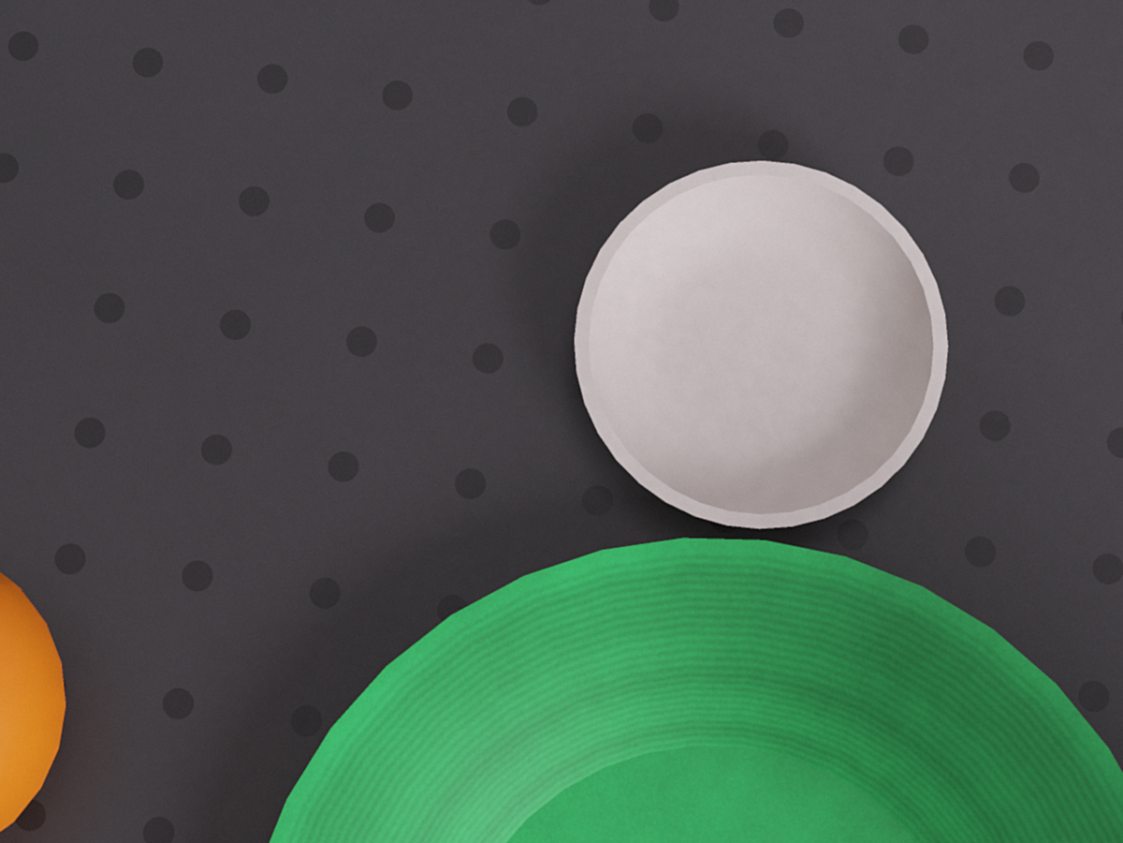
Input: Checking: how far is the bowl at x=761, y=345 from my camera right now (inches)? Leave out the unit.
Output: 32
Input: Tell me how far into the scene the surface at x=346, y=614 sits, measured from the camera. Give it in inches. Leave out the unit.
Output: 32
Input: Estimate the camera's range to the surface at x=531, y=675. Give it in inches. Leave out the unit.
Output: 31
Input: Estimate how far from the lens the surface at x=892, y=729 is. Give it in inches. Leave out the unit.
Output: 31
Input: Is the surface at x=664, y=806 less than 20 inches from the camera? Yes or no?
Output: No
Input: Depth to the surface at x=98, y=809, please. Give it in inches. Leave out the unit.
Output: 32
